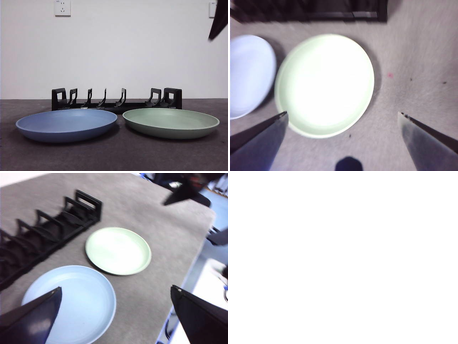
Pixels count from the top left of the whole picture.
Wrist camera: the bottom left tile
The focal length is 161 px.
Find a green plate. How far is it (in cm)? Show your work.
Pixel: (118, 250)
Edge pixels: (85, 251), (151, 251)
Size in the image = 151 - 85 = 66 px
True size ≈ 20.8 cm
Distance from the camera = focal length × true size / size in the image = 161 × 20.8 / 66 = 50.7 cm
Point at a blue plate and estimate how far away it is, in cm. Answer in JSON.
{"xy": [71, 301], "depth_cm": 38.4}
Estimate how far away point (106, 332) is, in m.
0.353
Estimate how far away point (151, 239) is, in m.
0.584
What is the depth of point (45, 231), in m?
0.494
